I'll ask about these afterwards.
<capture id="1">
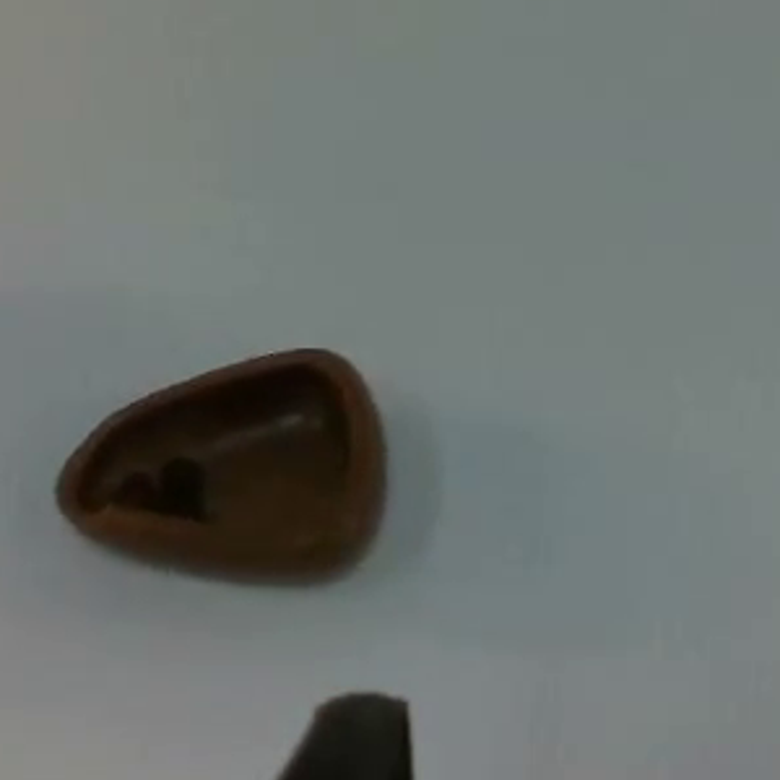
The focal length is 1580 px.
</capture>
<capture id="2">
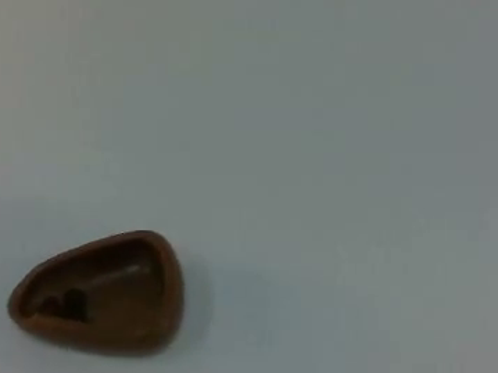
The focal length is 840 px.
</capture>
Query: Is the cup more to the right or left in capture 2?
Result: left
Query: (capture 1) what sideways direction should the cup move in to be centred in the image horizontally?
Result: right
